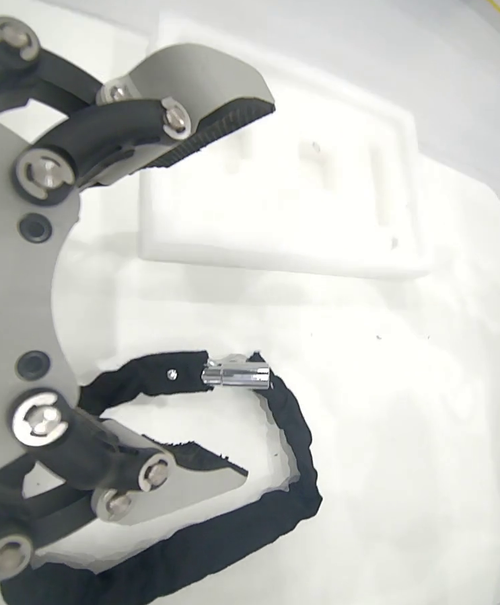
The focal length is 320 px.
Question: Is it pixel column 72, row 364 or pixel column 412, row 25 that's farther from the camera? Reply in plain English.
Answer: Pixel column 412, row 25 is the farther one.

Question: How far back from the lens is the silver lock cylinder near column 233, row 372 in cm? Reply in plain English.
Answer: It's roughly 23.1cm from the lens.

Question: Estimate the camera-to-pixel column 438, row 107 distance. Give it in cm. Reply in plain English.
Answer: I'd say 158.8cm.

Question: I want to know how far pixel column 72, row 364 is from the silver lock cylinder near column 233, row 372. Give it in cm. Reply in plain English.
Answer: Around 10.8cm, point to point.

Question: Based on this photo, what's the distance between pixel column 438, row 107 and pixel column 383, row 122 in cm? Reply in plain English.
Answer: Best guess: 169.0cm.

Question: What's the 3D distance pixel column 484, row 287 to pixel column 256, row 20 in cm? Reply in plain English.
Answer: Best guess: 127.8cm.

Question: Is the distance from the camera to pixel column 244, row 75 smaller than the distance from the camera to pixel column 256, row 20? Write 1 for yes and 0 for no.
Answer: 1

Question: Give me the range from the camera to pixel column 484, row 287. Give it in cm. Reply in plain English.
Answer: Pixel column 484, row 287 sits about 45.7cm away.

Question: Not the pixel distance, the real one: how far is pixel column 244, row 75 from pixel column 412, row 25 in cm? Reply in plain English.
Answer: It's about 229.5cm.

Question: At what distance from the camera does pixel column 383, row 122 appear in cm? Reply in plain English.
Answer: Approximately 35.8cm.

